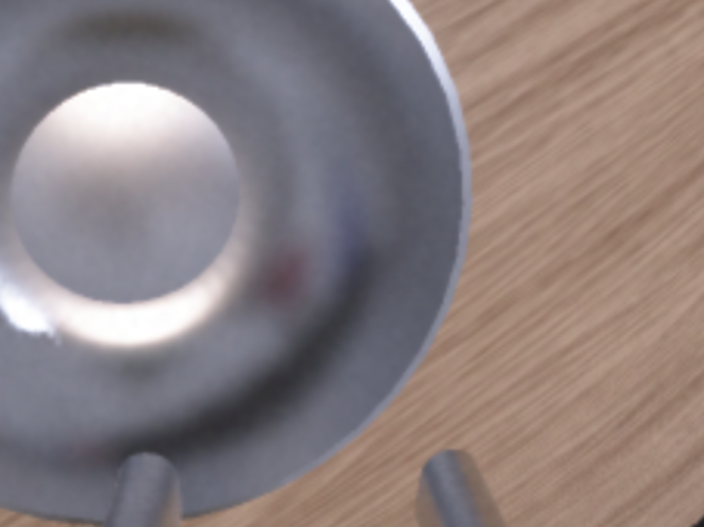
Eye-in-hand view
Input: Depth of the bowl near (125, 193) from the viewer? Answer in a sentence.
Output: The distance from the camera to the bowl near (125, 193) comes out to 18 centimeters.
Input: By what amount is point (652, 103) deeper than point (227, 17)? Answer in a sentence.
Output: Point (652, 103) is more remote from the camera than point (227, 17) by 9 centimeters.
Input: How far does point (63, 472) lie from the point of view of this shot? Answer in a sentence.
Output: Seen from the camera, point (63, 472) lies at a depth of 17 centimeters.
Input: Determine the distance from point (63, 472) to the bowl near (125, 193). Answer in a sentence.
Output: As the crow flies, point (63, 472) to the bowl near (125, 193) is 9 centimeters.
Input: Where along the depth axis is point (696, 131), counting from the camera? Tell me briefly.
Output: The range from the camera to point (696, 131) is 26 centimeters.
